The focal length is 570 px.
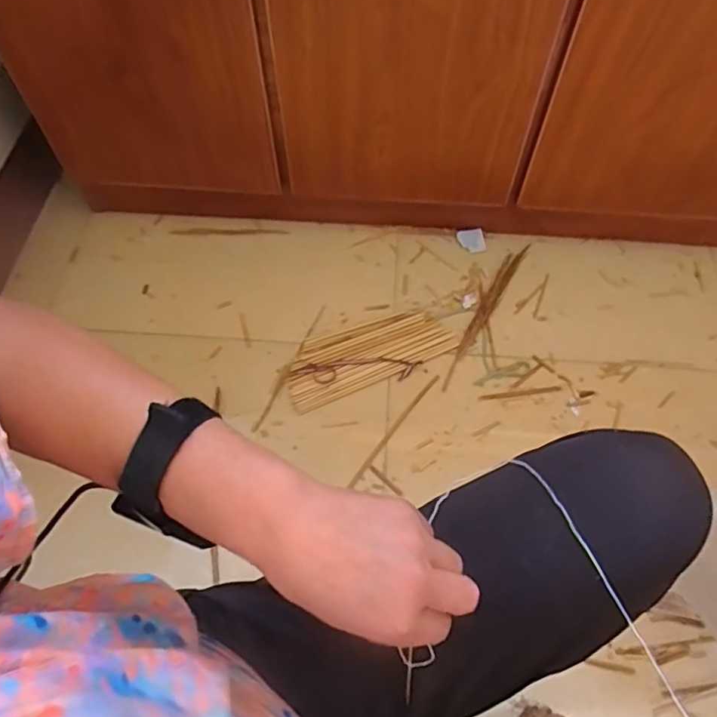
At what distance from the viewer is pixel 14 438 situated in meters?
0.305

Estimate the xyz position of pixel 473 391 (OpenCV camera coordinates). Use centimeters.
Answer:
(17.8, 5.0, 86.9)

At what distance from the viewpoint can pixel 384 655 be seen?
1.281ft

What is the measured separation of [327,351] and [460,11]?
1.603 ft

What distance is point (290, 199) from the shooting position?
3.130 ft

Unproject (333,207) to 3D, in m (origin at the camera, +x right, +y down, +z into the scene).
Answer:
(-0.043, -0.257, 0.964)

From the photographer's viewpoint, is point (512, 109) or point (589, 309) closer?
point (512, 109)

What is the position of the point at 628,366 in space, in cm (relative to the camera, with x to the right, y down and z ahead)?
(43.0, 1.2, 89.3)

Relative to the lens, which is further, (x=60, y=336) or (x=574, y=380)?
(x=574, y=380)

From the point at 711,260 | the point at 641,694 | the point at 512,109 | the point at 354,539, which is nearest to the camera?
the point at 354,539

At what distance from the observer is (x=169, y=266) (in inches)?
37.98

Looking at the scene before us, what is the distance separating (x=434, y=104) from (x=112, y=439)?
666mm

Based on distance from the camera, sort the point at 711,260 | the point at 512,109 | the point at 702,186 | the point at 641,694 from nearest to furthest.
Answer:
the point at 641,694, the point at 512,109, the point at 702,186, the point at 711,260

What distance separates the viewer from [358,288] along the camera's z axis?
0.954 metres

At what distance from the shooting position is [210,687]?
0.320 m

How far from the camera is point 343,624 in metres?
0.302

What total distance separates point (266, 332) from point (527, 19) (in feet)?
1.854

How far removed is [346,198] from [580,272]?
1.403 ft

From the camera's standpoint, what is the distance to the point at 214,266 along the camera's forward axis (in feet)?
3.186

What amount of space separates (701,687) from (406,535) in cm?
60.2

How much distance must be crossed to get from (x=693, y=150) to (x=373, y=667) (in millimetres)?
840

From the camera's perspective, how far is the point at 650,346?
2.983ft

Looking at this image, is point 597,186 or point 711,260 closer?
point 597,186
